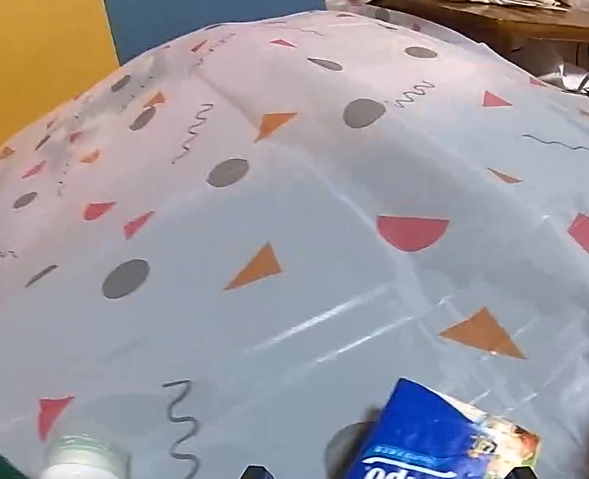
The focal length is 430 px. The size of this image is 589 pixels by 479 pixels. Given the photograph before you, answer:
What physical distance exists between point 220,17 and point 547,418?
29.82 inches

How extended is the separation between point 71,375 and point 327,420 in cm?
13.3

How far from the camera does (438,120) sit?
290 millimetres

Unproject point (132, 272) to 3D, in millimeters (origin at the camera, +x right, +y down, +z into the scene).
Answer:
(-96, 14, 243)

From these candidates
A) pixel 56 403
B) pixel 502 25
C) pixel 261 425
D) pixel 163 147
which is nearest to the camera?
pixel 261 425

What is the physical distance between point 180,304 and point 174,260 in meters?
0.037

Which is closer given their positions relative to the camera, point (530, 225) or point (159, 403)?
point (159, 403)

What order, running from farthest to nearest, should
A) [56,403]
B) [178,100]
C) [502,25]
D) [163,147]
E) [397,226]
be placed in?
[502,25] → [178,100] → [163,147] → [397,226] → [56,403]

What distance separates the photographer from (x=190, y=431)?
0.516 feet

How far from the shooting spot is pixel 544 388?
0.464 ft

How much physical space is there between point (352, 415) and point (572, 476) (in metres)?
0.087

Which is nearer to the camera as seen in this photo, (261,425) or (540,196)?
(261,425)

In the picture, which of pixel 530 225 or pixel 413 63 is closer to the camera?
pixel 530 225

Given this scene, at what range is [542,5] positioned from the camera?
788 mm

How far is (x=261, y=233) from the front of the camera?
0.796 ft

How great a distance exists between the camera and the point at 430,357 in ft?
0.541

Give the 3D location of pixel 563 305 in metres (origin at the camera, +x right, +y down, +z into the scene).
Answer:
(0.116, 0.024, 0.162)

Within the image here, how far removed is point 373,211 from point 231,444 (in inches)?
5.60

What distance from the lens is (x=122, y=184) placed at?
34.9 cm

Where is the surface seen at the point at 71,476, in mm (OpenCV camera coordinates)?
(-79, 70, 115)

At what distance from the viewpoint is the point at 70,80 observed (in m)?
0.638

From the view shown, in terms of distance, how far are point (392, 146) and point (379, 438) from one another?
17.9 cm

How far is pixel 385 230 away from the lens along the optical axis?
0.224 metres
